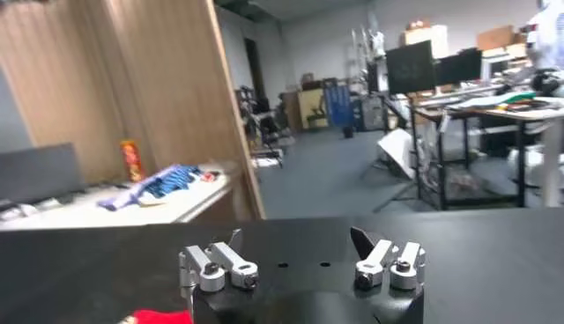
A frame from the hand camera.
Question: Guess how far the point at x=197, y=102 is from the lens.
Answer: 153.0 cm

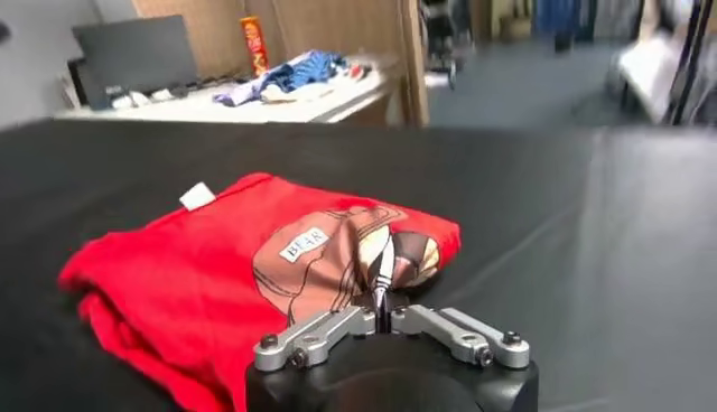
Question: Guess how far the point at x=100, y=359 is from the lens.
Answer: 25.0 cm

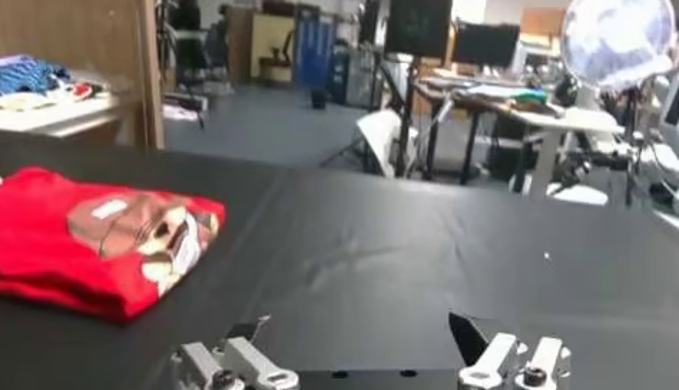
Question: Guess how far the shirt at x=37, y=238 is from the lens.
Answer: 40.9 cm

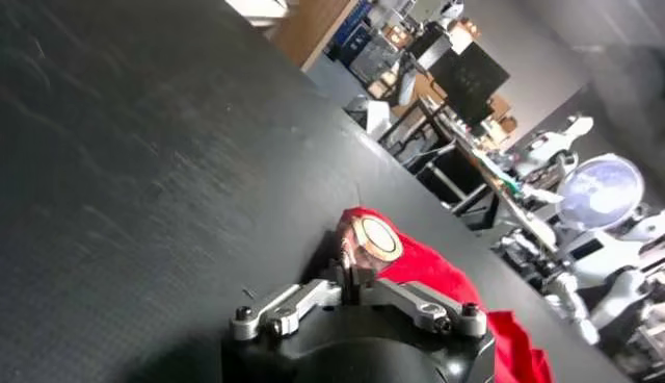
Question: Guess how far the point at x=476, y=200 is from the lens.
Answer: 241.9 cm

